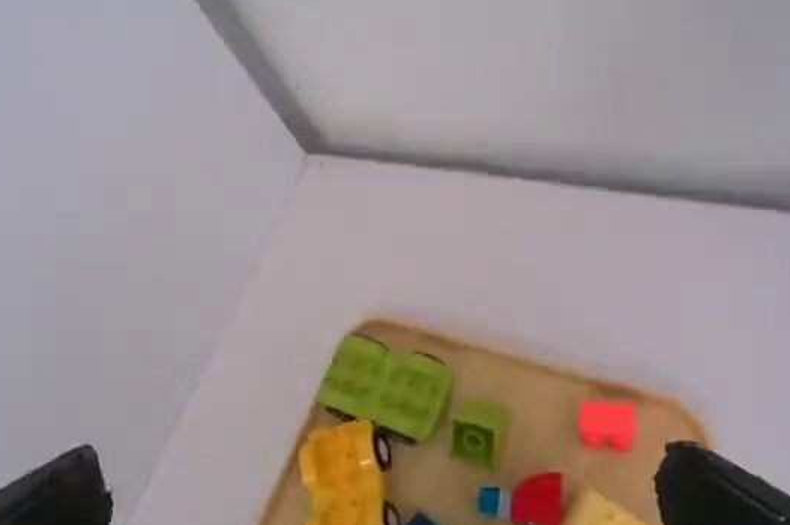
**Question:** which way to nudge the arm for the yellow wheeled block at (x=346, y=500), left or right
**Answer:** left

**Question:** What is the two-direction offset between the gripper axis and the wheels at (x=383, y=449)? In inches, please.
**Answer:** 0.1 right and 9.0 down

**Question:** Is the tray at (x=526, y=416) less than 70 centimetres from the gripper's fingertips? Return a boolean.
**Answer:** true

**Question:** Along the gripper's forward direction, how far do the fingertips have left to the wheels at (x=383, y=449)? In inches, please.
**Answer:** 9.7

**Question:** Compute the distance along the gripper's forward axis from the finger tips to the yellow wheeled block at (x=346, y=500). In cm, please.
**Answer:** 21.6

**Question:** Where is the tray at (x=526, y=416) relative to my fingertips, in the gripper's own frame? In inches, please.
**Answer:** 3.9 right, 7.9 down and 9.7 forward

